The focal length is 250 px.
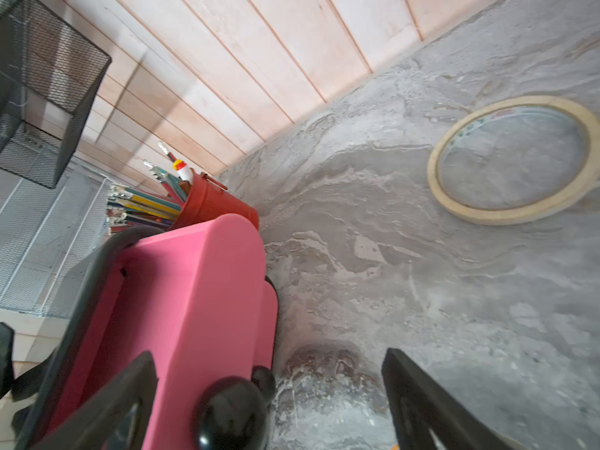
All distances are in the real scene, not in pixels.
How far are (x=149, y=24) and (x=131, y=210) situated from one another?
10.88 inches

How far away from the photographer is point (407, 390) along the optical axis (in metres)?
0.084

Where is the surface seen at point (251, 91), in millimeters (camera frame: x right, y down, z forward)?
(-87, -215, 424)

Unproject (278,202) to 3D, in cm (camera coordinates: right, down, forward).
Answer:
(-3.5, -3.2, 36.9)

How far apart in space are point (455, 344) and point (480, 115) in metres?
0.163

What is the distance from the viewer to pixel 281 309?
0.945 ft

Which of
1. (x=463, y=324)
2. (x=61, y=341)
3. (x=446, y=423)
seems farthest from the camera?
(x=463, y=324)

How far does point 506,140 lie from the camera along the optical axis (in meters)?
0.205

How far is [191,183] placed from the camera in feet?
1.002

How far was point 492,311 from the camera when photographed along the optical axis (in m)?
0.173

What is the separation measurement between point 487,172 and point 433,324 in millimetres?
114

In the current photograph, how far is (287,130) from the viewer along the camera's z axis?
428mm

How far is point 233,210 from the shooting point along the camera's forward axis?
34.8 centimetres

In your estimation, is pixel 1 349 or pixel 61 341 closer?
pixel 61 341

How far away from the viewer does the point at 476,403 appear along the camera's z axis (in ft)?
0.531

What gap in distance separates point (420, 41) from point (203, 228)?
1.048 feet

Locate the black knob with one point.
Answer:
(231, 413)

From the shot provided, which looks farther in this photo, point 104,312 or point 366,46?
point 366,46
